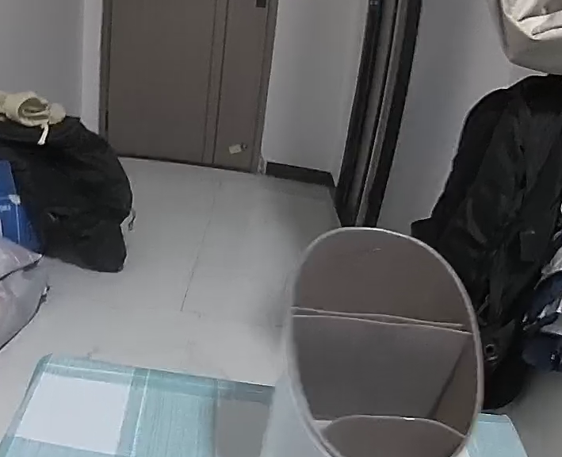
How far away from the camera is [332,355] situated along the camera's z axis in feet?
0.798

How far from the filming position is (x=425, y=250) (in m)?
0.272

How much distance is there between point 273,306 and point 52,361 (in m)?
1.011

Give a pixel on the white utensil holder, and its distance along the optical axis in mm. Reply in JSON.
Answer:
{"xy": [357, 449], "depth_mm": 208}

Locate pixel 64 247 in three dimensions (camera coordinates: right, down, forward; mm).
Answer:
(-609, 36, 1301)

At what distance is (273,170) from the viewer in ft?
8.499

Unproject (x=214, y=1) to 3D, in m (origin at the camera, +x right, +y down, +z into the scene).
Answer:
(-0.254, -1.150, 2.254)

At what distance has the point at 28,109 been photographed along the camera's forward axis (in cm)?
114.8

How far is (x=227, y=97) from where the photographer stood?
2.449 metres

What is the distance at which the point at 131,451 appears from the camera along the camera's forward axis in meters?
0.293

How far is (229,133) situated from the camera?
2.524 m

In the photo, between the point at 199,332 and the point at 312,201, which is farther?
the point at 312,201

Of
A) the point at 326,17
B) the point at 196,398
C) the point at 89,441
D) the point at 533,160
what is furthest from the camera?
the point at 326,17

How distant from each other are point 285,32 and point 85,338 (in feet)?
6.059

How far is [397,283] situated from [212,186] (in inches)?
80.06

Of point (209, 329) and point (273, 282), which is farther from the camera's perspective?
point (273, 282)

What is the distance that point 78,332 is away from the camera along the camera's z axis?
3.468 feet

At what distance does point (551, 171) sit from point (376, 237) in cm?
33.6
